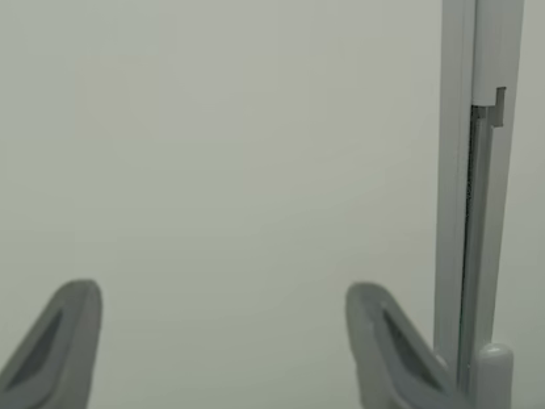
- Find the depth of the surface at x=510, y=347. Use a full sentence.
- The distance from the camera to the surface at x=510, y=347 is 68.2 centimetres.
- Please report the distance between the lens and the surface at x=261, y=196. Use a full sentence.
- The surface at x=261, y=196 lies at roughly 56.5 centimetres from the camera.
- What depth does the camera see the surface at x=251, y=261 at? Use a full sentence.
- The surface at x=251, y=261 is at a depth of 58.3 centimetres.
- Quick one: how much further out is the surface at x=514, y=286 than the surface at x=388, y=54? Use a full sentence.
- The depth gap between the surface at x=388, y=54 and the farther surface at x=514, y=286 is 10.9 centimetres.
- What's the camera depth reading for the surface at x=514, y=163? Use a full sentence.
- The z-distance from the camera to the surface at x=514, y=163 is 60.5 centimetres.
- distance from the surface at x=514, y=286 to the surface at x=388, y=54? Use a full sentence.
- distance from the surface at x=514, y=286 to the surface at x=388, y=54 is roughly 27.6 centimetres
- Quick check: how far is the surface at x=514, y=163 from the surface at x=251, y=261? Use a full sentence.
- In the real scene, the surface at x=514, y=163 and the surface at x=251, y=261 are separated by 25.7 centimetres, point to point.
